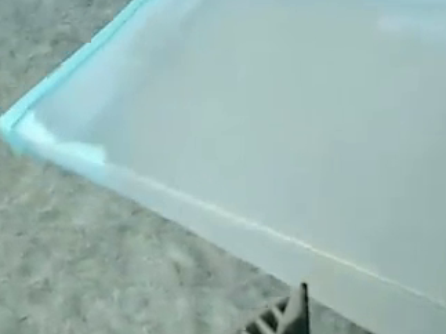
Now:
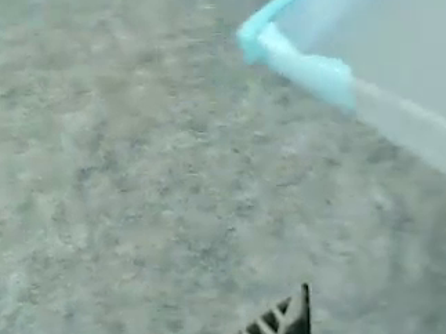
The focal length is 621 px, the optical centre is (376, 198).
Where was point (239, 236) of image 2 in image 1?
[33, 324]
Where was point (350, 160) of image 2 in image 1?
[141, 222]
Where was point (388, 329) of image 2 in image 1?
out of view
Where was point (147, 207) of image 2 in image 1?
out of view
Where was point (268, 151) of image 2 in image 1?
[55, 228]
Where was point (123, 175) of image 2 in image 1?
out of view
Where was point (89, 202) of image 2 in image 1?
out of view
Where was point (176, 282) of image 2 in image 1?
out of view
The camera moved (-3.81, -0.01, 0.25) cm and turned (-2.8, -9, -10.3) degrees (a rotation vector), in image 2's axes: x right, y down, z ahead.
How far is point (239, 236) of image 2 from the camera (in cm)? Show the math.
Match in image 1: (33, 324)
Lens distortion: small
With the camera's turn undone = (33, 324) rotated by (2.8, 9, 10.3) degrees = (140, 235)
Shift in x = 140 − 239 = -99 px
Pixels from centre = 140 − 376 = -236 px
Depth = (focal length × move right − pixels from centre × move ahead) / shift = (621 × (-3.81) − (-236) × 0.25) / (-99) = (-2366.01 − (-59)) / (-99) = -2307.01 / (-99) = 23.3 cm
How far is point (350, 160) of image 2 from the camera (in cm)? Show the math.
Match in image 1: (141, 222)
Lens distortion: small
With the camera's turn undone = (141, 222) rotated by (2.8, 9, 10.3) degrees = (249, 159)
Shift in x = 249 − 350 = -101 px
Pixels from centre = 249 − 376 = -127 px
Depth = (focal length × move right − pixels from centre × move ahead) / shift = (621 × (-3.81) − (-127) × 0.25) / (-101) = (-2366.01 − (-31.75)) / (-101) = -2334.26 / (-101) = 23.1 cm
